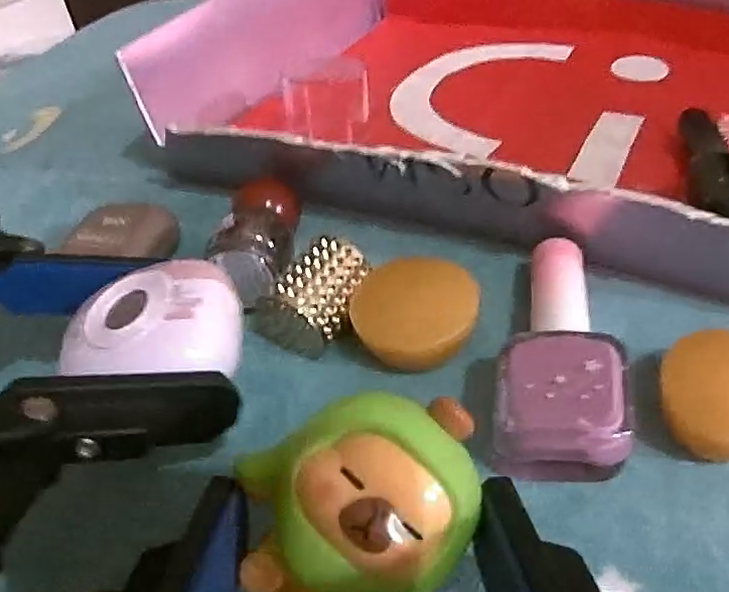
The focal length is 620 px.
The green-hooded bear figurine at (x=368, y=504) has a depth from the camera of 0.09 meters.
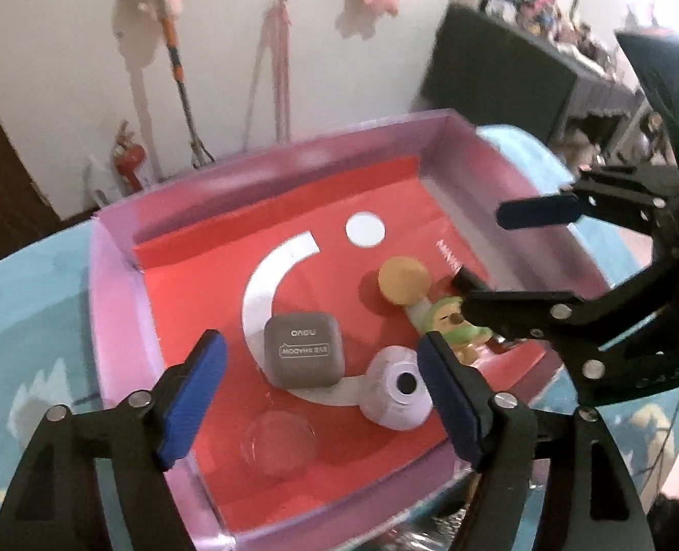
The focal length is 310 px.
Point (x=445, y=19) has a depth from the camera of 0.98 meters.
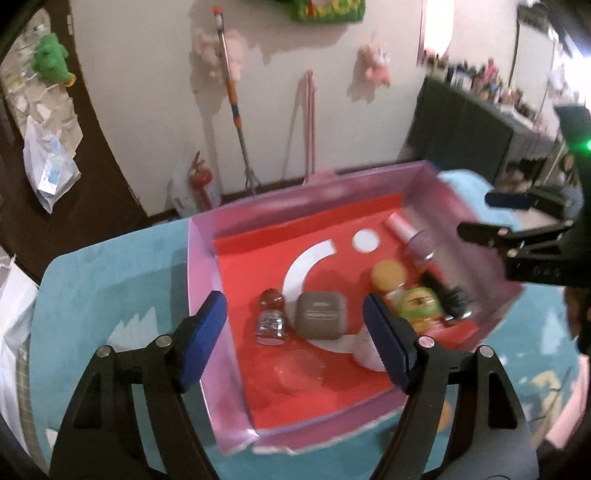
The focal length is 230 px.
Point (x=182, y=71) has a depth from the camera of 0.70 meters.
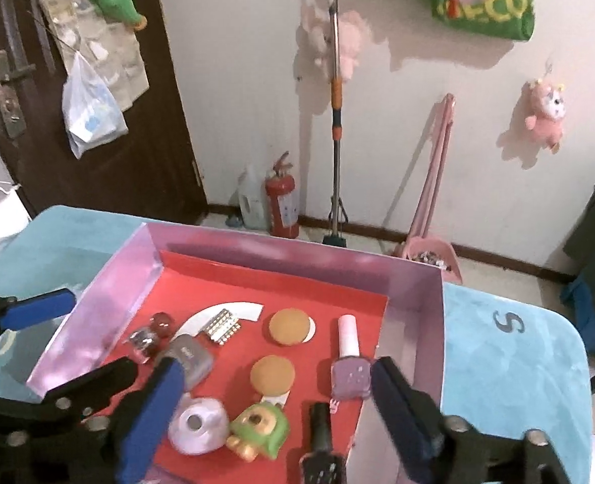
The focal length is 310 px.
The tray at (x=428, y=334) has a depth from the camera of 0.24 meters.
